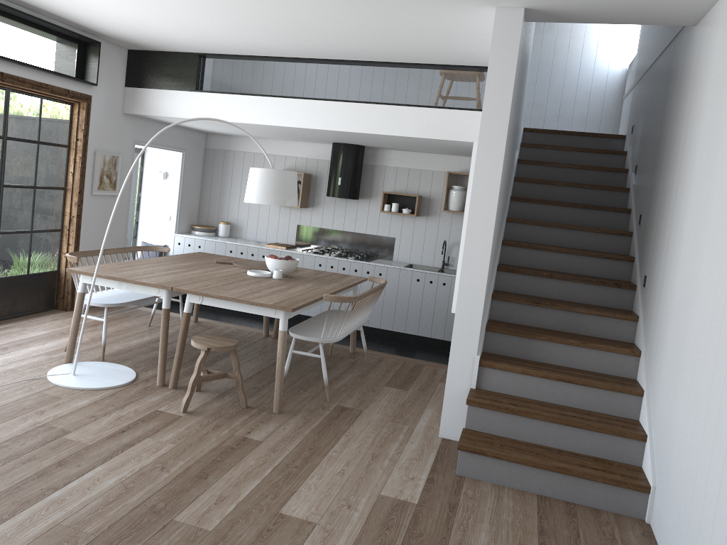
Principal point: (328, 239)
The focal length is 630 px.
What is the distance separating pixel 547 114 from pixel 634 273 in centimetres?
315

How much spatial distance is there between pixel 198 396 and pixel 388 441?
1.40 metres

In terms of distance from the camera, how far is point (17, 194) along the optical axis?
19.3 ft

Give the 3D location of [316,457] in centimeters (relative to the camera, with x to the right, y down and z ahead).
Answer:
(-6, 129, 370)

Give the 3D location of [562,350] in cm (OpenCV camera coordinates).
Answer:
(160, 75, 425)

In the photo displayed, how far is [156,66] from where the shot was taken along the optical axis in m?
6.80

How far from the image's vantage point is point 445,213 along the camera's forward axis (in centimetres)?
779

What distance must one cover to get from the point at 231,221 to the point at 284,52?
316 cm

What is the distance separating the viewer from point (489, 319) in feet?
15.2

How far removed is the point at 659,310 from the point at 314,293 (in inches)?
94.2

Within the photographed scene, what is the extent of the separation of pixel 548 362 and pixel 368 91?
10.4ft

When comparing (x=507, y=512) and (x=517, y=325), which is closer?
(x=507, y=512)

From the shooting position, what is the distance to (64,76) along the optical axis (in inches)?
235

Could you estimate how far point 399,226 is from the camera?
314 inches

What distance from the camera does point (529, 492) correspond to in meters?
3.55

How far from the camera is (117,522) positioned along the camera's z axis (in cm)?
279

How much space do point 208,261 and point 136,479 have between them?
3.03 metres

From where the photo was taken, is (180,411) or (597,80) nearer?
(180,411)

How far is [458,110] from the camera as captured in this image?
5834 millimetres

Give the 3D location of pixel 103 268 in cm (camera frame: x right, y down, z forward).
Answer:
(-177, 24, 497)

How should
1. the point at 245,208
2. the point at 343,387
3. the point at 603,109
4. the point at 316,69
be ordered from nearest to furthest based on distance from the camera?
the point at 343,387, the point at 316,69, the point at 603,109, the point at 245,208

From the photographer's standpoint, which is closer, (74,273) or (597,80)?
(74,273)

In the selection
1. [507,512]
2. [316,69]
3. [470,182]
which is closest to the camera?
[507,512]
